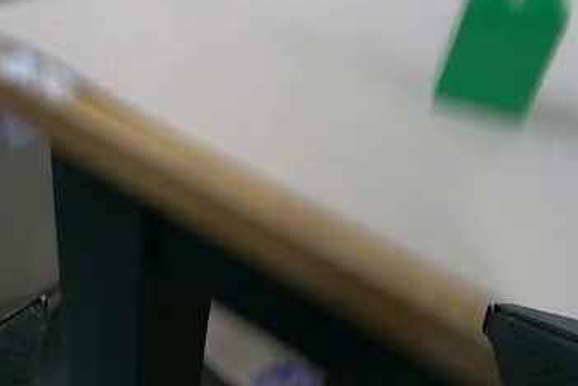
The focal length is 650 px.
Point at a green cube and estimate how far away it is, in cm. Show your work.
Location: (503, 37)
Edge pixels: (459, 23), (553, 52)
Apparent size = √((553 - 459)² + (52 - 23)²) = 98 px
Real size ≈ 3.3 cm
Depth = focal length × real size / apparent size = 650 × 3.3 / 98 = 21.9 cm
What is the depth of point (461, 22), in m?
0.23
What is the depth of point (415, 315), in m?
0.17
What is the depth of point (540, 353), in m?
0.09
